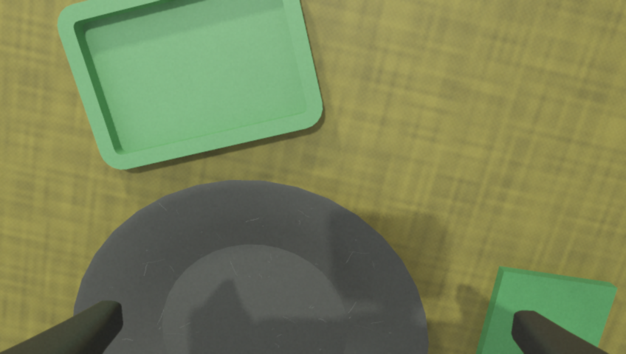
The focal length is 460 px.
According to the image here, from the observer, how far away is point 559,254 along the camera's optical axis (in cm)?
21.5

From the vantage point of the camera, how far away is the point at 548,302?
214 mm

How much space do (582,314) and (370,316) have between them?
99mm

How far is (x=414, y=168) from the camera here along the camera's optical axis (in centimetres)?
20.6

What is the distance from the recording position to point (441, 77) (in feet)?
0.65

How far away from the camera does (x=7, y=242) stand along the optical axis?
21.7 cm

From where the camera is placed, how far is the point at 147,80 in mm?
195

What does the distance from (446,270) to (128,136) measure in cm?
15.7

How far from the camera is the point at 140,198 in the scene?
0.21 metres

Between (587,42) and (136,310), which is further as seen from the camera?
(136,310)

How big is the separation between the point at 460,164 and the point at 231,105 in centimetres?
10.4

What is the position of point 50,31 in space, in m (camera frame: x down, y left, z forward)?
(-0.061, 0.111, 0.194)

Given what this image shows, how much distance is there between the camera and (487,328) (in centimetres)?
21.9

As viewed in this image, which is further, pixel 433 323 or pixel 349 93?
pixel 433 323

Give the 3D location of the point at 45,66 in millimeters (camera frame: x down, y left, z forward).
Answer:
(-47, 115, 198)
